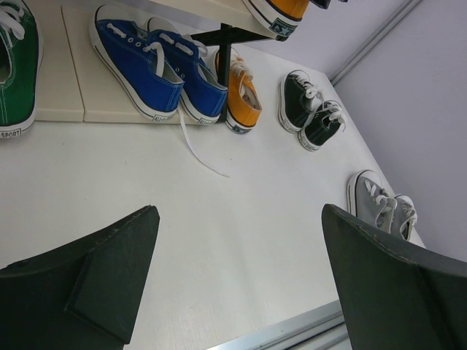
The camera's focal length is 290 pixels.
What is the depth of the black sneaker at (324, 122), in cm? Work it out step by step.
True size ≈ 13.6 cm
Endpoints: (300, 141), (342, 109)
Size in the image = √((342 - 300)² + (141 - 109)²) = 53 px
Distance = focal length · true size / size in the image = 290 · 13.6 / 53 = 74.4 cm
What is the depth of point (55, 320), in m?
0.069
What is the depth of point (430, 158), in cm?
80.4
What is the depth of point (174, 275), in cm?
38.1
